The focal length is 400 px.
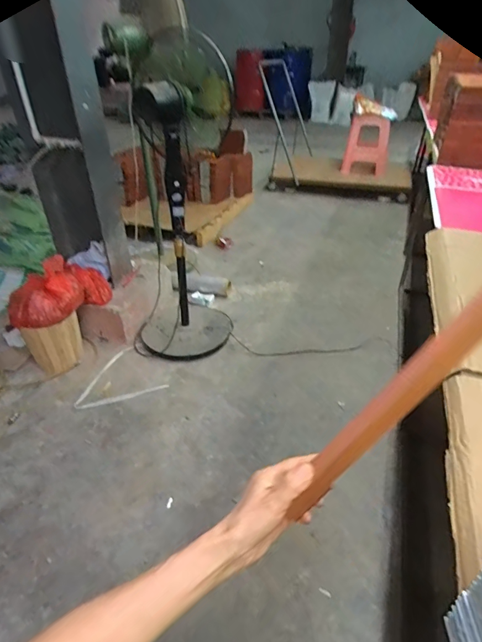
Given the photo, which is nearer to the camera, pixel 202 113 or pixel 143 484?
pixel 143 484

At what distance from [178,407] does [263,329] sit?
627 mm

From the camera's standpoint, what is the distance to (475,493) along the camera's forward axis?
0.496 metres

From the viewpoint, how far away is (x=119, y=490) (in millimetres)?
1257

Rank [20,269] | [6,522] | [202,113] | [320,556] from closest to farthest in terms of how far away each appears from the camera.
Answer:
[320,556], [6,522], [202,113], [20,269]

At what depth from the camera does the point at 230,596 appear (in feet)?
3.257

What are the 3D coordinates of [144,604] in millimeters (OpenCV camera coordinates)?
(-81, 237, 331)

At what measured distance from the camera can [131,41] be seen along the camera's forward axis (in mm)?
1880

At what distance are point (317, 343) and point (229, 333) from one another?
0.418 meters

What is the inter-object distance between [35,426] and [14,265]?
0.994 metres

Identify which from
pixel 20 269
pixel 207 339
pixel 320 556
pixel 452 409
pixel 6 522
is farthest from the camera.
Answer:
pixel 20 269

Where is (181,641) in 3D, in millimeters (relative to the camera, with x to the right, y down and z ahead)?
(-139, 753, 929)

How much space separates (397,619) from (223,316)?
1.385 metres

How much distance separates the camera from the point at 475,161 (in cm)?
171.3

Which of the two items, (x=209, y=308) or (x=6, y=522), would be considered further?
(x=209, y=308)

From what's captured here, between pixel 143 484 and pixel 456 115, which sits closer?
pixel 143 484

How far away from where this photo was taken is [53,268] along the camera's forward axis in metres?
1.573

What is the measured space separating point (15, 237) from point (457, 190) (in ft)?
6.665

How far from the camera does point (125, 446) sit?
1.388m

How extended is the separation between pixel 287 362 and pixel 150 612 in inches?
56.35

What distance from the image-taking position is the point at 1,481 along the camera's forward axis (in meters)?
1.265

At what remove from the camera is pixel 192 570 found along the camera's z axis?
0.349 metres

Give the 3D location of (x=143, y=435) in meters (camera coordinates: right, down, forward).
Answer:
(-0.347, 0.409, 1.418)
